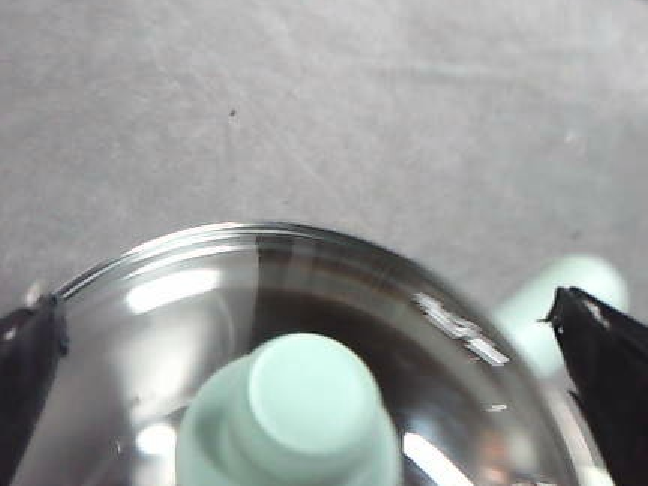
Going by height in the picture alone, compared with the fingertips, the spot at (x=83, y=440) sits lower.
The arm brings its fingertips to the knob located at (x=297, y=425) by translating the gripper 0.004m to the left, 0.025m down and 0.000m forward.
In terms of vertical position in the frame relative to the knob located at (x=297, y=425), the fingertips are further up.
